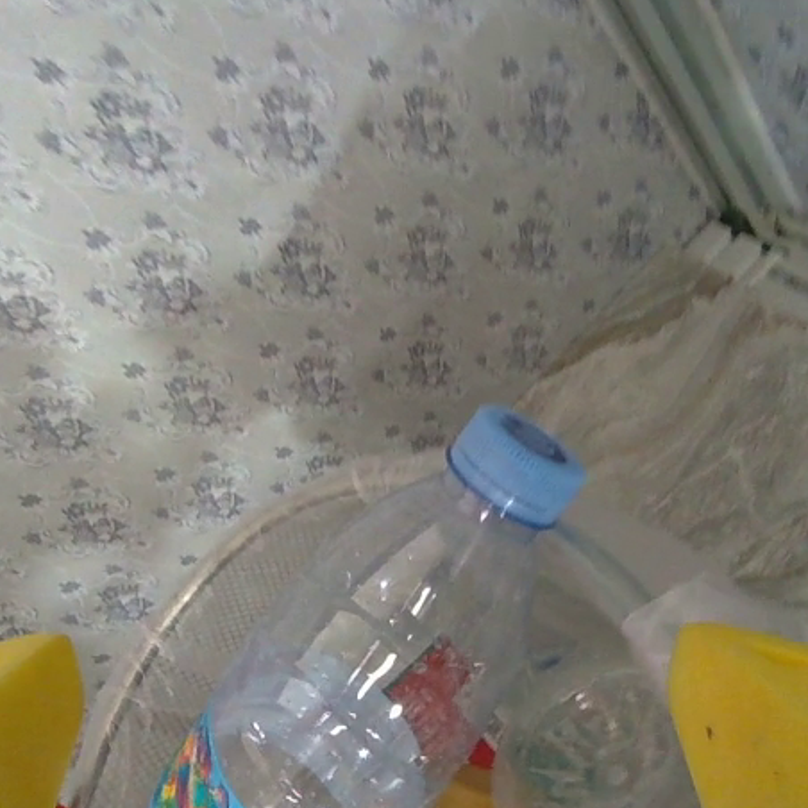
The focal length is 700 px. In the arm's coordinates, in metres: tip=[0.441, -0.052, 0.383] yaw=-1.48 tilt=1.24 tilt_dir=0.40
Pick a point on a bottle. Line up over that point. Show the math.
Bottle: pixel (358, 698)
Going straight down, the gripper lands: right of the image
Error right in the image ≈ -0.062 m
Error up in the image ≈ 0.021 m
Image right, in the arm's axes = (cos(yaw), sin(yaw)) = (cos(-1.48), sin(-1.48)) = (0.091, -0.996)
Image up, in the arm's axes = (-sin(yaw), cos(yaw)) = (0.996, 0.091)
Move = error right · image right + error up · image up = -0.062 · (0.091, -0.996) + 0.021 · (0.996, 0.091) = (0.015, 0.064) m
New position = tip + move = (0.441, -0.052) + (0.015, 0.064) = (0.456, 0.012) m
Length of the move = √(0.015² + 0.064²) = 0.066 m
Already lined up (within 0.02 m)? 0.066 ≥ 0.02, so no
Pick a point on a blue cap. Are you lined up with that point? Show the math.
Blue cap: pixel (501, 456)
Going straight down, the gripper lands: right of the image
Error right in the image ≈ -0.005 m
Error up in the image ≈ 0.062 m
Image right, in the arm's axes = (cos(yaw), sin(yaw)) = (cos(-1.48), sin(-1.48)) = (0.091, -0.996)
Image up, in the arm's axes = (-sin(yaw), cos(yaw)) = (0.996, 0.091)
Move = error right · image right + error up · image up = -0.005 · (0.091, -0.996) + 0.062 · (0.996, 0.091) = (0.061, 0.011) m
New position = tip + move = (0.441, -0.052) + (0.061, 0.011) = (0.502, -0.041) m
Length of the move = √(0.061² + 0.011²) = 0.062 m
Lined up (within 0.02 m)? 0.062 ≥ 0.02, so no
